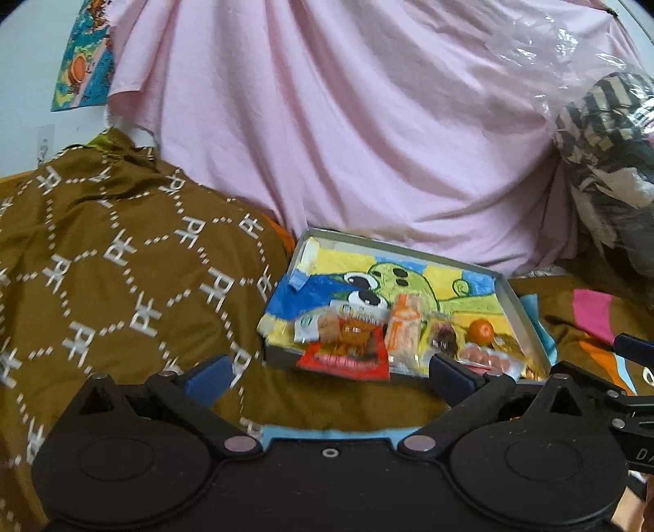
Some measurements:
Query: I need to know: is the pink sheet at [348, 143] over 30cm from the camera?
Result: Yes.
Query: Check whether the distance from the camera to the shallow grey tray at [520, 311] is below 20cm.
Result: No.
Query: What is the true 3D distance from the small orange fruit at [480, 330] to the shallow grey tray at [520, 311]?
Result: Around 11.2cm.
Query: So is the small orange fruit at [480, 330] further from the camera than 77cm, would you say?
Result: No.
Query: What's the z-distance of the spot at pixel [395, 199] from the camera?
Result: Around 46.7cm.
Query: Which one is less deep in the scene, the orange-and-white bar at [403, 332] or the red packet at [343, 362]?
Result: The red packet.
